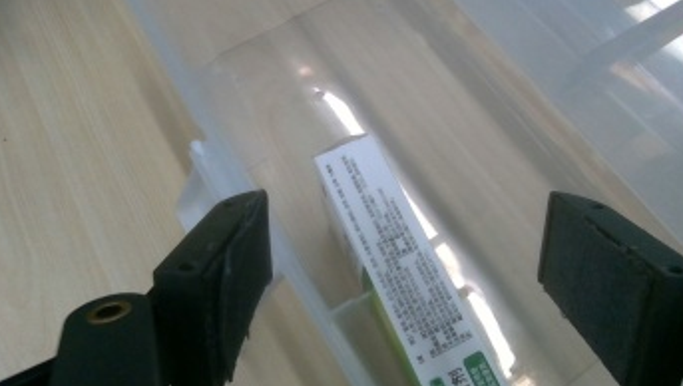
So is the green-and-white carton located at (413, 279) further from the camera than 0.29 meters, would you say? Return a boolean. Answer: false
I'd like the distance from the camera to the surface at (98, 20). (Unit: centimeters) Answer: 33.3
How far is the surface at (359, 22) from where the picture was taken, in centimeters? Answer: 31.9
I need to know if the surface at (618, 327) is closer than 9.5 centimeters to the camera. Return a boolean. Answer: true
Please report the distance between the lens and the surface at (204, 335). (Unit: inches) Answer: 2.8
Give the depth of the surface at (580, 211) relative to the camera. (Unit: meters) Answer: 0.085
